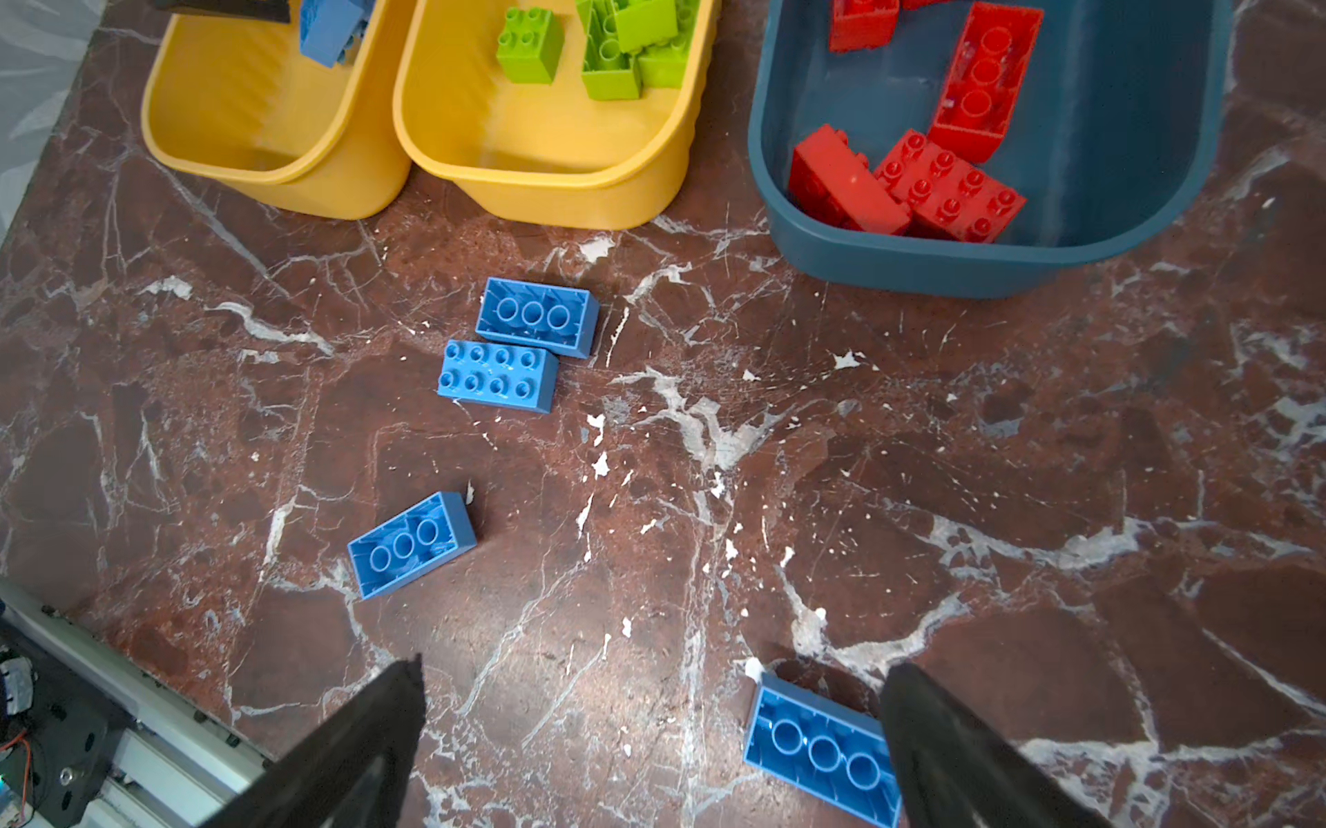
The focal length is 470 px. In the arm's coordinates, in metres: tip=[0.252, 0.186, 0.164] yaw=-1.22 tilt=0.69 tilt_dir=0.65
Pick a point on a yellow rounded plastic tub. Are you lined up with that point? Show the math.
Yellow rounded plastic tub: pixel (554, 156)
Going straight down, the gripper lands at: (712, 578)
Offset right in the picture ≈ -0.092 m
Offset up in the picture ≈ 0.240 m
Picture right, in the arm's axes = (cos(yaw), sin(yaw)) = (cos(-1.22), sin(-1.22)) = (0.344, -0.939)
Picture up, in the arm's axes = (-sin(yaw), cos(yaw)) = (0.939, 0.344)
Move = offset right * picture right + offset up * picture up = -0.092 * (0.344, -0.939) + 0.240 * (0.939, 0.344) = (0.194, 0.169) m
Goal = tip + move = (0.252, 0.186) + (0.194, 0.169) = (0.446, 0.355) m
Length of the move = sqrt(0.194^2 + 0.169^2) = 0.257 m
Lined up (within 0.02 m)? 0.257 >= 0.02, so no
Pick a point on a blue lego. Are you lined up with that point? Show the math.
Blue lego: pixel (527, 314)
Going straight down, the gripper lands at: (712, 578)
Offset right in the picture ≈ -0.099 m
Offset up in the picture ≈ 0.135 m
Picture right, in the arm's axes = (cos(yaw), sin(yaw)) = (cos(-1.22), sin(-1.22)) = (0.344, -0.939)
Picture up, in the arm's axes = (-sin(yaw), cos(yaw)) = (0.939, 0.344)
Move = offset right * picture right + offset up * picture up = -0.099 * (0.344, -0.939) + 0.135 * (0.939, 0.344) = (0.093, 0.139) m
Goal = tip + move = (0.252, 0.186) + (0.093, 0.139) = (0.345, 0.325) m
Length of the move = sqrt(0.093^2 + 0.139^2) = 0.167 m
Lined up (within 0.02 m)? 0.167 >= 0.02, so no
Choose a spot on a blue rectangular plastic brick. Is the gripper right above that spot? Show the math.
Blue rectangular plastic brick: pixel (812, 743)
Going straight down, the gripper lands at: (712, 578)
Offset right in the picture ≈ 0.043 m
Offset up in the picture ≈ -0.062 m
Picture right, in the arm's axes = (cos(yaw), sin(yaw)) = (cos(-1.22), sin(-1.22)) = (0.344, -0.939)
Picture up, in the arm's axes = (-sin(yaw), cos(yaw)) = (0.939, 0.344)
Move = offset right * picture right + offset up * picture up = 0.043 * (0.344, -0.939) + (-0.062) * (0.939, 0.344) = (-0.043, -0.062) m
Goal = tip + move = (0.252, 0.186) + (-0.043, -0.062) = (0.209, 0.124) m
Length of the move = sqrt((-0.043)^2 + (-0.062)^2) = 0.075 m
Lined up (within 0.02 m)? 0.075 >= 0.02, so no
